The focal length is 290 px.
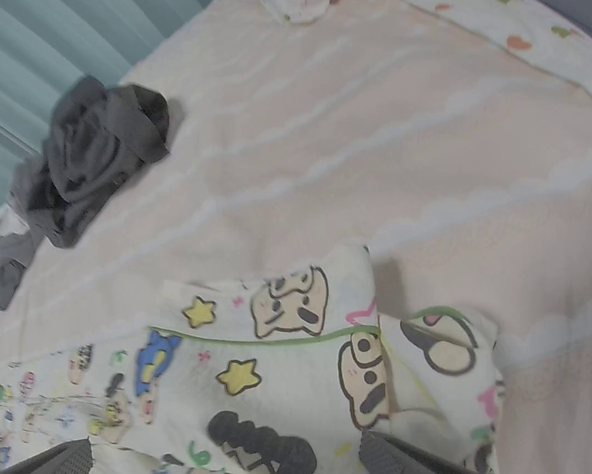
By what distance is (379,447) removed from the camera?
75 millimetres

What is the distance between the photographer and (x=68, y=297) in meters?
0.277

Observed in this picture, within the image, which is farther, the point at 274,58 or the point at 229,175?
the point at 274,58

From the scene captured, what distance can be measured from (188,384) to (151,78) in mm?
747

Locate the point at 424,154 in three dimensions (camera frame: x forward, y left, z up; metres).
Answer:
(0.183, -0.082, 0.053)

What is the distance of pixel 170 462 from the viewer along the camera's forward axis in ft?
0.343

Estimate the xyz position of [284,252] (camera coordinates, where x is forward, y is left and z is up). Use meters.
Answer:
(0.183, 0.007, -0.010)

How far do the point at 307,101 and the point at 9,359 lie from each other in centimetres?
57.1

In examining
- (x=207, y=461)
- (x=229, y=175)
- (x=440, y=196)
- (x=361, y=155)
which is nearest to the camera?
(x=207, y=461)

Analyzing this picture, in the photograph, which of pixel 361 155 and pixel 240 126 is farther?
pixel 240 126

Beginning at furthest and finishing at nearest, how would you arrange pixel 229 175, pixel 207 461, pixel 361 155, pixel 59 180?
pixel 59 180
pixel 229 175
pixel 361 155
pixel 207 461

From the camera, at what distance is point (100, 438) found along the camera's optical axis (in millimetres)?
123

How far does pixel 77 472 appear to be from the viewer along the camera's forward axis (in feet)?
0.169

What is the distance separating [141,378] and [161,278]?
0.312 ft

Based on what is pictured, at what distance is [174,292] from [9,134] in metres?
1.813

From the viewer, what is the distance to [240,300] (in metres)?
0.170

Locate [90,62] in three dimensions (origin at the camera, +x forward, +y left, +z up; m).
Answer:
(1.048, 0.876, 0.879)

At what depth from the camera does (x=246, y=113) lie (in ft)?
0.978

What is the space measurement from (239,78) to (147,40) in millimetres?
1156

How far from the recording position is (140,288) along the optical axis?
221 mm

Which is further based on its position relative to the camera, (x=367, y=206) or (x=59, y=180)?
(x=59, y=180)

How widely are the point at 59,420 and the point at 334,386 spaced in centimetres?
23.3

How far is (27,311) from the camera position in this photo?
1.082ft
